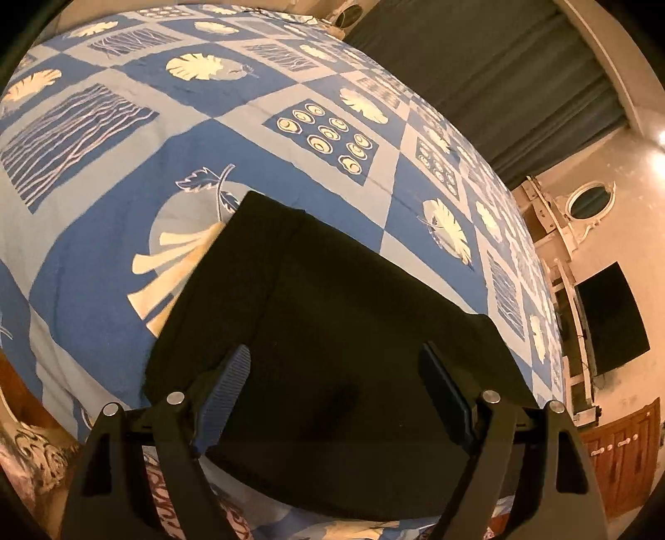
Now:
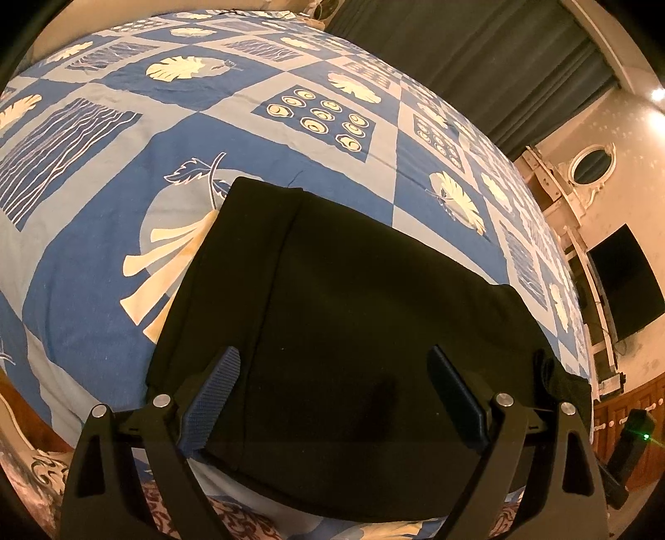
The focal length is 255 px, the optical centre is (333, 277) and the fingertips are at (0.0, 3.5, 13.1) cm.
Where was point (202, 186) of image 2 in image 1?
[210, 196]
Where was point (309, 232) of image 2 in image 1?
[303, 253]
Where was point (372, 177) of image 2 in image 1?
[368, 201]
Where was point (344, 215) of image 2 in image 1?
[336, 237]
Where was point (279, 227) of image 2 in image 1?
[277, 245]
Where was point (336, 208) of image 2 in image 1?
[330, 230]
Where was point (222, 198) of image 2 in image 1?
[229, 211]
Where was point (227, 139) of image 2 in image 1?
[237, 151]
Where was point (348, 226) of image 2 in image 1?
[339, 249]
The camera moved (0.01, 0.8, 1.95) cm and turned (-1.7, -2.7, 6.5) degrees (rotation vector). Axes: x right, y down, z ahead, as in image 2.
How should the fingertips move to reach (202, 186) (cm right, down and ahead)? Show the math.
Same point in image 1: (210, 196)
Lens distortion: too large to triangulate
Estimated depth ≈ 15.5 cm
Right of the camera ≈ -9.3 cm
Down from the camera ≈ -6.5 cm
Offset = (right, down, depth) - fingertips = (-9.3, -6.5, 15.5) - (0.0, 3.5, 13.1) = (-9.3, -10.0, 2.4) cm
Is that point where the fingertips would close? no
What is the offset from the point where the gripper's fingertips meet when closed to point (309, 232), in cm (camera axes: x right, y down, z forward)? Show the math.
Same point in image 1: (303, 253)
Lens distortion: small
Corrected for the turn = (303, 253) rotated by (1.7, 2.7, -6.5) degrees = (312, 248)
Parallax in y = 248 - 232 = 16 px
Pixels from centre = 248 - 277 = -29 px
Depth = (focal length · move down - pixels from centre · move ahead) / parallax = (255 · 0.8 - (-29) · 1.95) / 16 = (204 - (-56.55)) / 16 = 260.55 / 16 = 16.3 cm
Right of the camera = (x - centre x) · depth / focal length = (309 - 333) · 16.3 / 255 = -1.5 cm
Down from the camera = (y - centre y) · depth / focal length = (232 - 277) · 16.3 / 255 = -2.9 cm
Offset = (right, down, depth) - fingertips = (-1.5, -2.9, 16.3) - (0.0, 3.5, 13.1) = (-1.5, -6.4, 3.2) cm
Is that point where the fingertips would close? no
